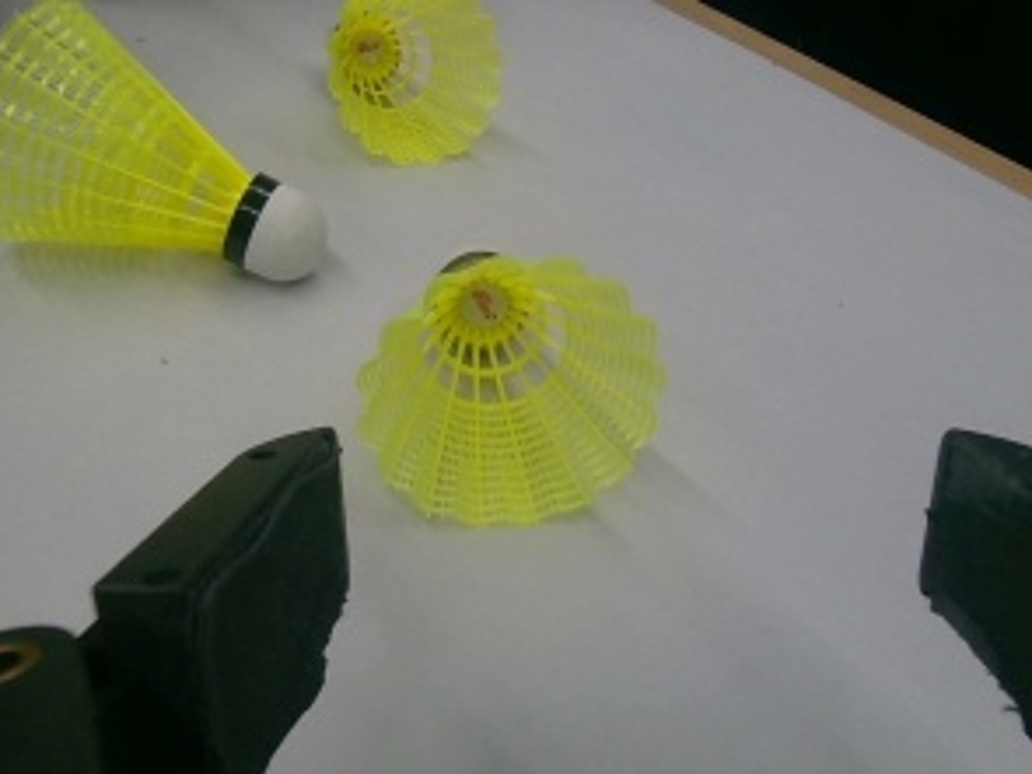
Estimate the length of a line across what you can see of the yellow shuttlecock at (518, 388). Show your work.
Physical size ≈ 6.4 cm
Opposite edges: (362, 388), (662, 388)
Apparent size = 662 − 362 = 300 px
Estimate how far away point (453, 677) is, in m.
0.150
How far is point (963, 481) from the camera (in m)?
0.087
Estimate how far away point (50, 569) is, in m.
0.149
